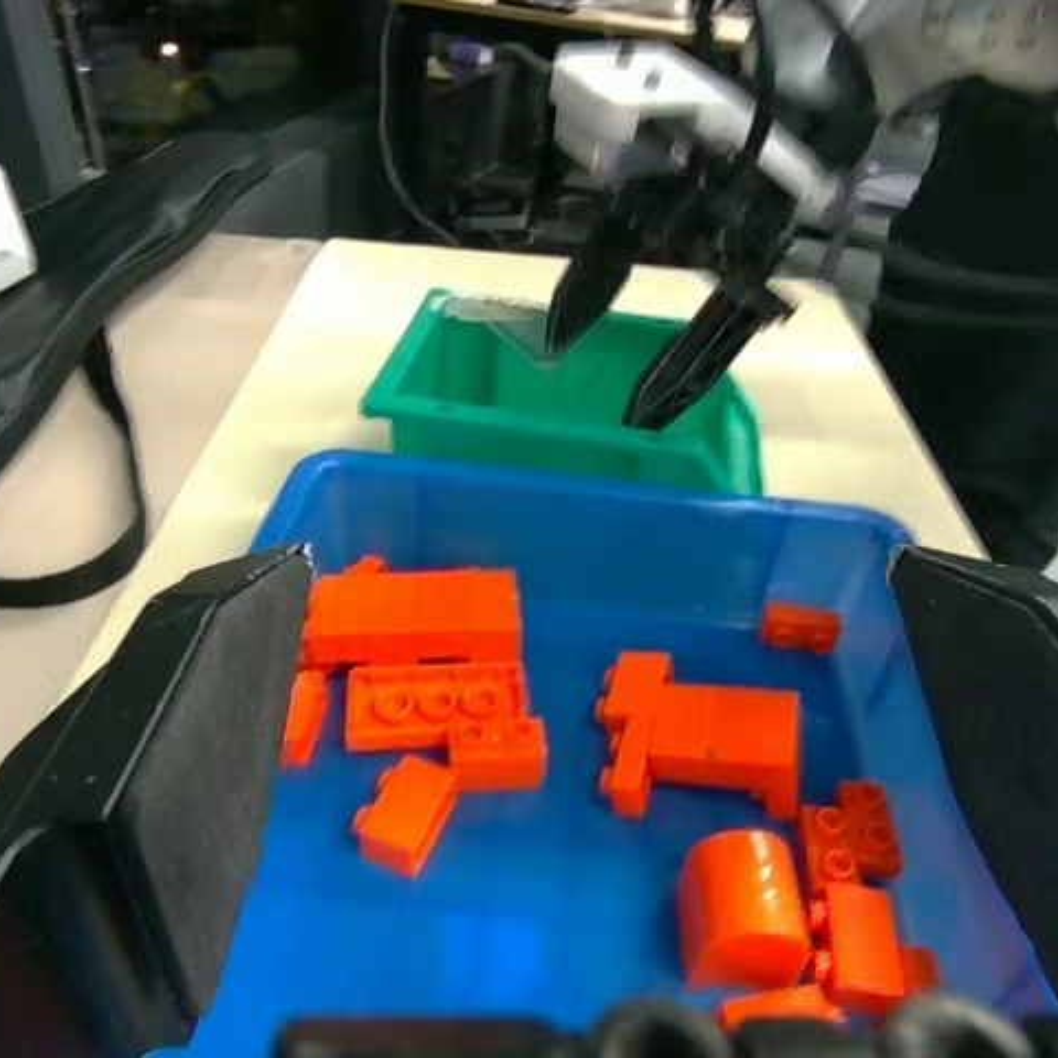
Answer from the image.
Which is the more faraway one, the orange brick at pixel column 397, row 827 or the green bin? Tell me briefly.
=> the green bin
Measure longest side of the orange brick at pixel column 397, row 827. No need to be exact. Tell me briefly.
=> Estimated 3 cm.
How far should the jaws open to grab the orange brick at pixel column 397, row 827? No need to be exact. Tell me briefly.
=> Probably around 2 cm.
